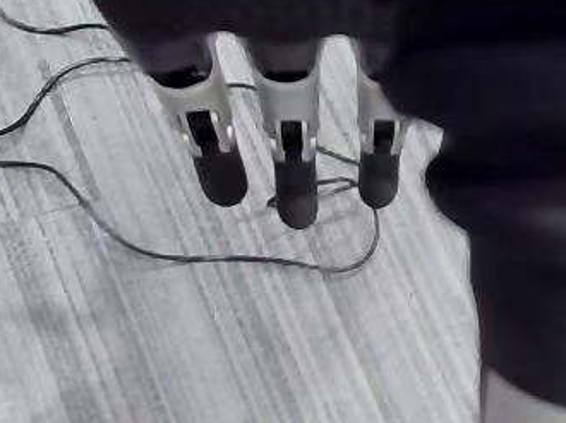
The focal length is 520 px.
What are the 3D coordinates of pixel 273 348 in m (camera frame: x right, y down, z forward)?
(-0.011, 0.162, 0.599)

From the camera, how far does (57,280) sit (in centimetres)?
61.2

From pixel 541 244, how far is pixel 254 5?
0.055m

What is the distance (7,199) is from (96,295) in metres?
0.149

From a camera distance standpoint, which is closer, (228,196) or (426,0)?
(426,0)

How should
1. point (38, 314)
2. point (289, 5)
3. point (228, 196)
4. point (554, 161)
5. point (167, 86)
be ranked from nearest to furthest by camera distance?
1. point (554, 161)
2. point (289, 5)
3. point (167, 86)
4. point (228, 196)
5. point (38, 314)

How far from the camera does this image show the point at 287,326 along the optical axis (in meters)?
0.609

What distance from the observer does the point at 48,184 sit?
2.132 ft

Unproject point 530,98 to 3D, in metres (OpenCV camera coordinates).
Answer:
(0.022, -0.010, 0.045)

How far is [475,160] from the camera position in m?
0.051

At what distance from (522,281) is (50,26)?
755mm

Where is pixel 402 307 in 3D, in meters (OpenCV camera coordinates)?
(0.151, 0.121, 0.631)

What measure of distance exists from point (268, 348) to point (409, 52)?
57.3cm

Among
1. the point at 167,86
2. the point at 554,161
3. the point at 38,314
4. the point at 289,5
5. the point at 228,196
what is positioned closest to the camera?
the point at 554,161

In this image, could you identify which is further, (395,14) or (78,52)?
(78,52)

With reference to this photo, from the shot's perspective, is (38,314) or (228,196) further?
(38,314)

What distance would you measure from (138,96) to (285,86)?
58.7 cm

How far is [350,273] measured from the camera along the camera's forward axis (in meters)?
0.642

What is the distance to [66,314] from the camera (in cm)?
59.9

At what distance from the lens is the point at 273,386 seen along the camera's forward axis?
0.585m

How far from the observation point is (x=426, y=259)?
659 mm

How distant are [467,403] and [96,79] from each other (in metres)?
0.609

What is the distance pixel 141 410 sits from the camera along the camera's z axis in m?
0.567
